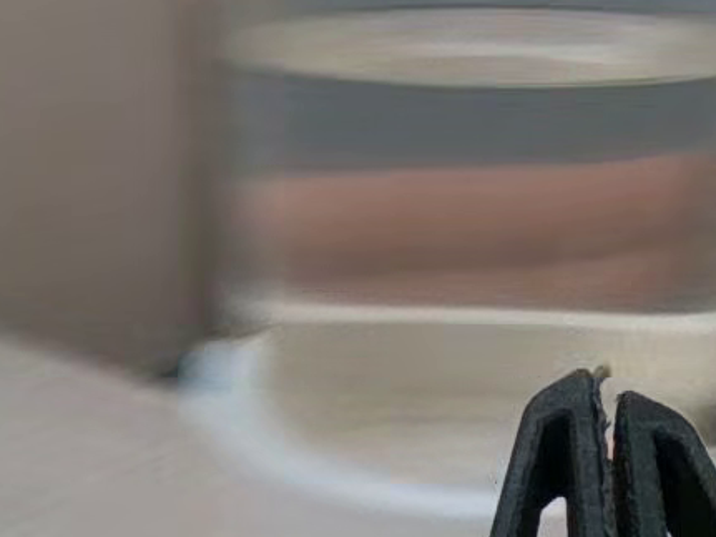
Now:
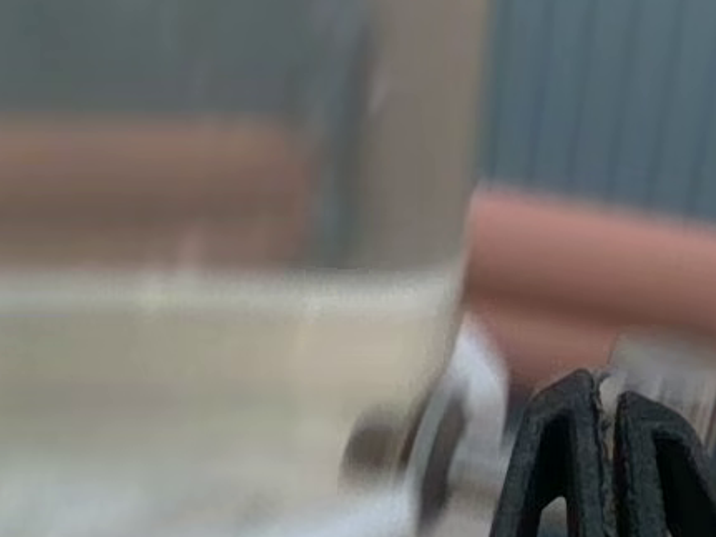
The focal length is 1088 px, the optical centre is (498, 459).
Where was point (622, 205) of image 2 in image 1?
out of view
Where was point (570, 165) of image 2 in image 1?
out of view
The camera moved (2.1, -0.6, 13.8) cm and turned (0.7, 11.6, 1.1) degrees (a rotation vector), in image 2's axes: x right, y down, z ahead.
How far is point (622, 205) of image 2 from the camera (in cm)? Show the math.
Same point in image 1: out of view, so can't triangulate
Estimated depth: about 121.9 cm
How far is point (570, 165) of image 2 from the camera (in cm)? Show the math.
Same point in image 1: out of view, so can't triangulate
Estimated depth: about 122.1 cm
